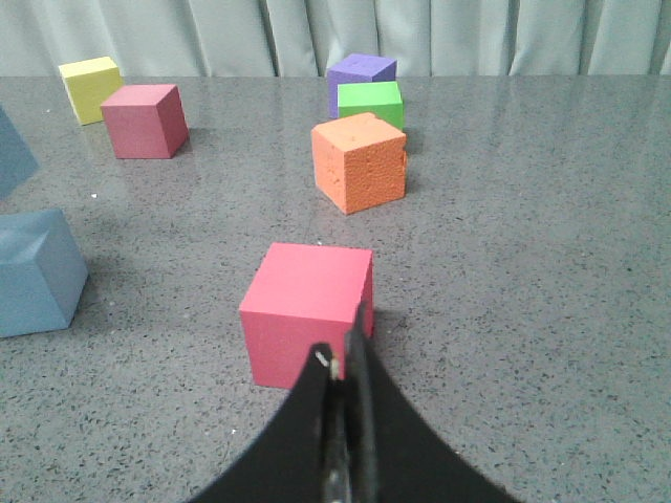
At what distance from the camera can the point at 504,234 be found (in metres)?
0.41

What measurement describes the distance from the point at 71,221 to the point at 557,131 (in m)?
0.49

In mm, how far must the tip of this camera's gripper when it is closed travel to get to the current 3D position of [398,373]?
196

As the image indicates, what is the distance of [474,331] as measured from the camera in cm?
32.7

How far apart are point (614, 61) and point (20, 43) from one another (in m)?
0.86

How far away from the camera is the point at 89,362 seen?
0.33 m

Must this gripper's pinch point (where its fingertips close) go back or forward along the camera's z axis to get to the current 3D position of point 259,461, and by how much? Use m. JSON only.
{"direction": "back", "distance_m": 0.046}

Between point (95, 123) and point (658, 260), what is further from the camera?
point (95, 123)

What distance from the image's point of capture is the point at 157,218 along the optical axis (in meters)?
0.46

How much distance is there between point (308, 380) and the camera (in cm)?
9.3

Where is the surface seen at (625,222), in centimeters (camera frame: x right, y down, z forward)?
(23.2, -1.3, 41.2)

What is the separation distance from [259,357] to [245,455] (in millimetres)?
219

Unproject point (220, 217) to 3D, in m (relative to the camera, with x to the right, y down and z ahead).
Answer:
(-0.098, -0.019, 0.453)

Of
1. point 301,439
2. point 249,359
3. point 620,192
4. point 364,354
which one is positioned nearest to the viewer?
point 301,439

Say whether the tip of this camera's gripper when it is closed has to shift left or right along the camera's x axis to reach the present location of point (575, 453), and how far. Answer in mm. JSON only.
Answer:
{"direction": "right", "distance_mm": 117}

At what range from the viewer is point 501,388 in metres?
0.29

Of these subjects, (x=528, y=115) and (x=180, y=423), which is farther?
(x=528, y=115)

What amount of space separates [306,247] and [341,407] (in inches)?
8.33

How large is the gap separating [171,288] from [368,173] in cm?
18.1

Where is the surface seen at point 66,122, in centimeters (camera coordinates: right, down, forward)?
(-33.5, -14.8, 65.7)

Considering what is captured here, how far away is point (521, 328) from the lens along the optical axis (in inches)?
12.83

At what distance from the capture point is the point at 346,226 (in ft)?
1.41

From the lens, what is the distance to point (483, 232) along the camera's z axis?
1.357 feet

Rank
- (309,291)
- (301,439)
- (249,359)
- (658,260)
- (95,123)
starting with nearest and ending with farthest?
(301,439)
(309,291)
(249,359)
(658,260)
(95,123)

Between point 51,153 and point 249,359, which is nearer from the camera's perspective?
point 249,359

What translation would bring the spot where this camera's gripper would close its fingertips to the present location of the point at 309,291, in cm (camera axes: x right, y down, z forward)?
(-1.5, -0.4, 16.0)

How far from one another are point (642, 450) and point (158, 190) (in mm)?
428
